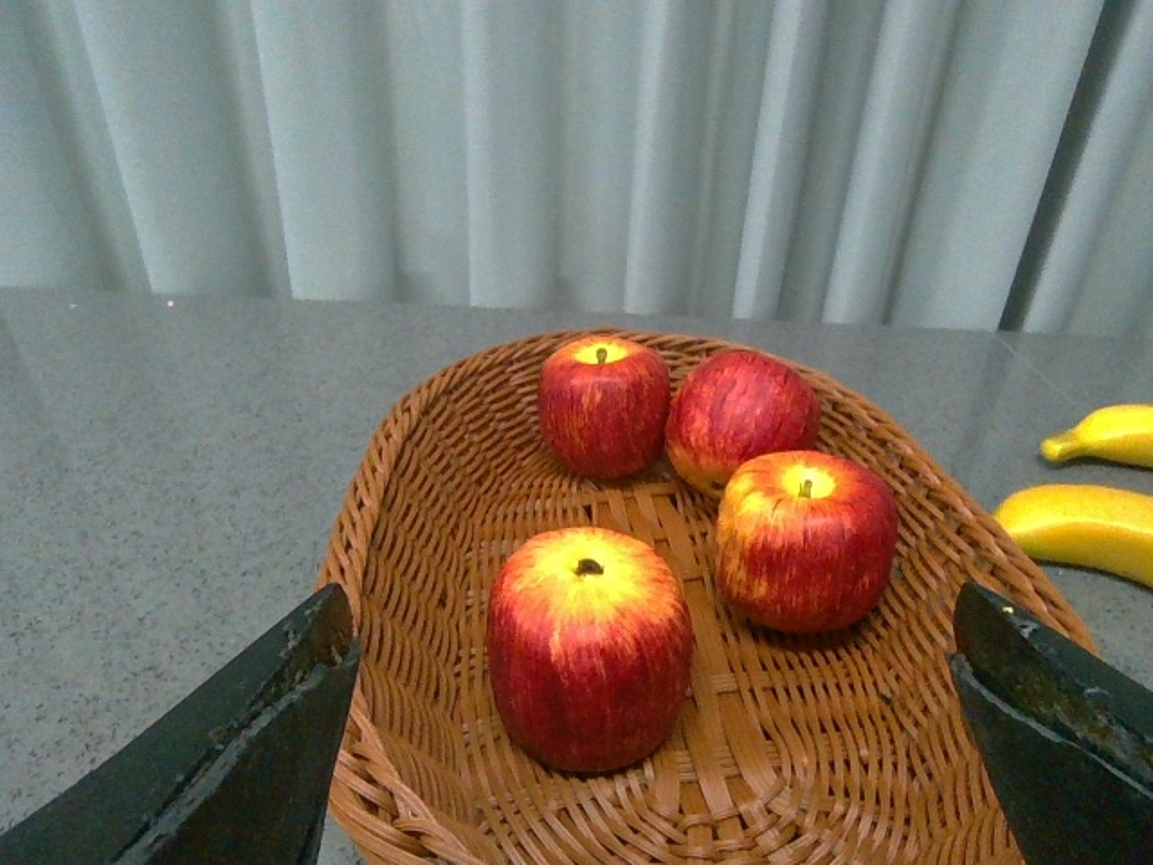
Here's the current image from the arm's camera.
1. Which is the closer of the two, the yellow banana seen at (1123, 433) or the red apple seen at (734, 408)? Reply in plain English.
The red apple sits closer.
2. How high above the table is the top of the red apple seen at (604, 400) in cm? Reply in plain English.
It reaches 8.4 centimeters.
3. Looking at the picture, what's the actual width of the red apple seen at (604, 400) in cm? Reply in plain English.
Looks like 6.3 centimeters.
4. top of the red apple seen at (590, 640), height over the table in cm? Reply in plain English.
Its top is 7.7 centimeters up.
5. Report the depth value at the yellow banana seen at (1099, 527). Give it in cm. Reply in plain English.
It's 33.9 centimeters away.
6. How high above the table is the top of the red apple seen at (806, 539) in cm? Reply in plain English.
Its top is 7.9 centimeters up.
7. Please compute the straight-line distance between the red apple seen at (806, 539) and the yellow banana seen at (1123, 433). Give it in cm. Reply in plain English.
About 30.8 centimeters.
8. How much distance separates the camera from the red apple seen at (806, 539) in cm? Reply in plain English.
Approximately 25.4 centimeters.
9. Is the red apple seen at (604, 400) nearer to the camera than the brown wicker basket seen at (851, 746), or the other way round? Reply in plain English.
Should be the brown wicker basket.
